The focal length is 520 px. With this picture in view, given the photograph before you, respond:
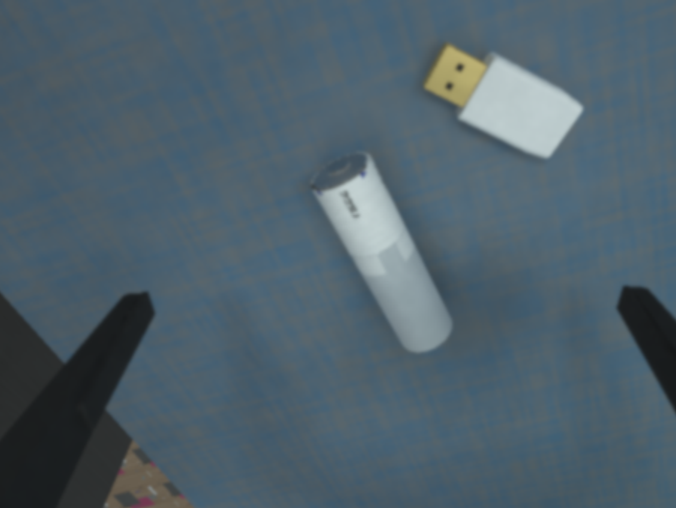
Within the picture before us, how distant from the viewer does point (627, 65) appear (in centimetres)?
13.1

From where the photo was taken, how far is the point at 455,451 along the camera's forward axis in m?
0.224

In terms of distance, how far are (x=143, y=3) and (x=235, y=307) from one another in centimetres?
9.7

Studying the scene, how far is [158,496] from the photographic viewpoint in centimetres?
161.7

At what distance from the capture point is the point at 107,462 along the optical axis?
0.687 meters

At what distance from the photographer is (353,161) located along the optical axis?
0.143 metres

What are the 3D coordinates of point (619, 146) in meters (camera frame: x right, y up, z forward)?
(0.082, 0.031, 0.144)

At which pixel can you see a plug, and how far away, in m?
[503, 99], 0.130 m

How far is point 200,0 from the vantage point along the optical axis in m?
0.128

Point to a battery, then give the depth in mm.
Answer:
(382, 250), 146 mm

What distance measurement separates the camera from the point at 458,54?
0.414 feet

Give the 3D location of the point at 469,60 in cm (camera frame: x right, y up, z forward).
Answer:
(3.3, 4.9, 12.7)

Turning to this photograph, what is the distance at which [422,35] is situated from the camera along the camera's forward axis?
0.426 ft
